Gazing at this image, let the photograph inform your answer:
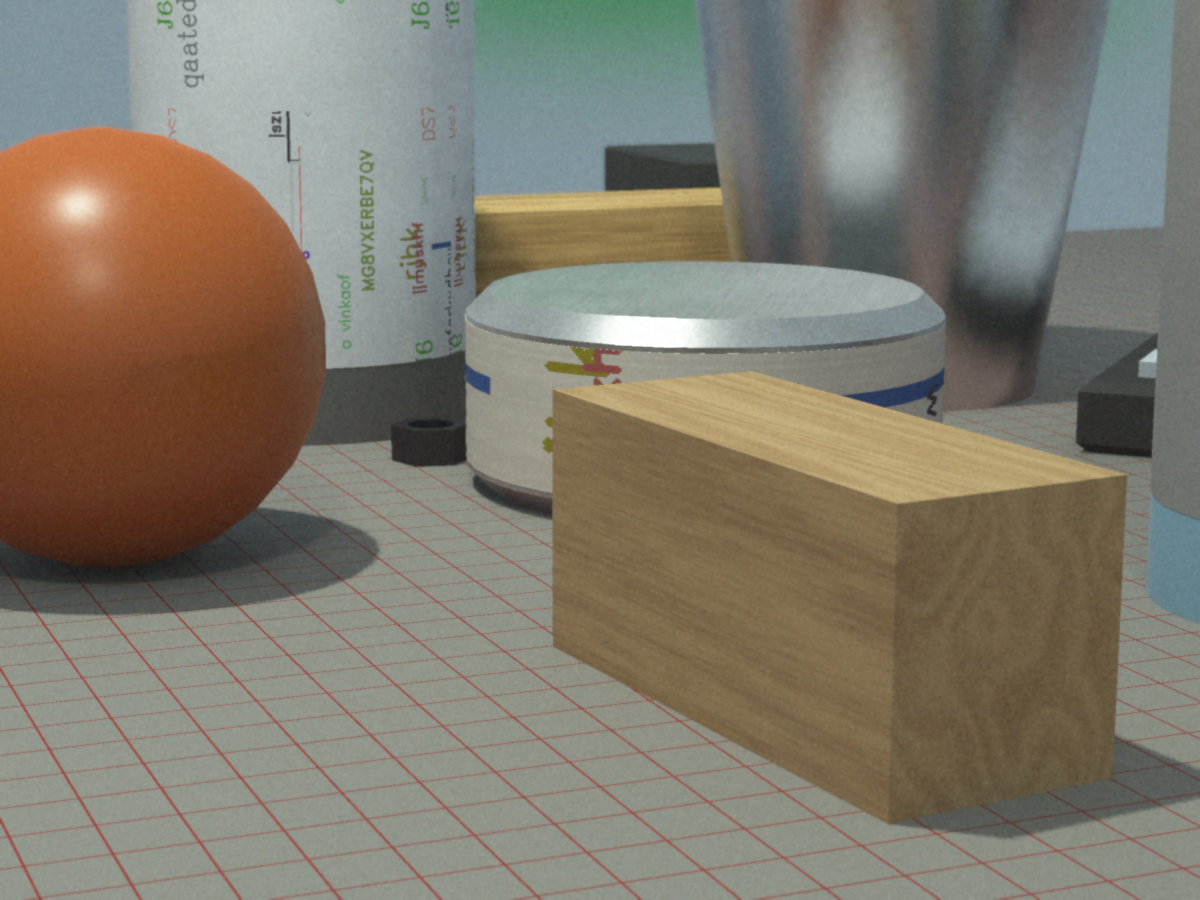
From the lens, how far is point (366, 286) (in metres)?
0.460

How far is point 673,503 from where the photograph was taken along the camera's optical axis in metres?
0.295

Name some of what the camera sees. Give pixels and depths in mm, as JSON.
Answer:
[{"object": "nut", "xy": [429, 441], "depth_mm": 443}]

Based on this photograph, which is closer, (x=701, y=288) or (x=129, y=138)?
(x=129, y=138)

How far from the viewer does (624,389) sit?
0.321 meters

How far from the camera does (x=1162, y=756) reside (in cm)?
28.3

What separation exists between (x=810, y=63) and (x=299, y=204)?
107 mm

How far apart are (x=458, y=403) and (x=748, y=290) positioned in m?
0.083

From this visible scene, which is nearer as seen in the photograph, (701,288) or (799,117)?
(701,288)

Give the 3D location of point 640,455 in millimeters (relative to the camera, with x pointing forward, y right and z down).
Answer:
(301, 5, 1)

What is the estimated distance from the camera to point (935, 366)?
1.351ft

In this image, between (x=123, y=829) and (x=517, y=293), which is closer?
(x=123, y=829)

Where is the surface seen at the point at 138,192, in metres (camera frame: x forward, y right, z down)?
(0.343, -0.066, -0.037)

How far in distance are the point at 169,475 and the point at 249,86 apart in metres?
0.128

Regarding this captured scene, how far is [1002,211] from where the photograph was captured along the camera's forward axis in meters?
0.489

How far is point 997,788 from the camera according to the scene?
0.876 feet

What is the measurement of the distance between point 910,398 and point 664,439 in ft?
0.385

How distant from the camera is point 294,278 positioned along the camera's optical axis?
1.171 feet
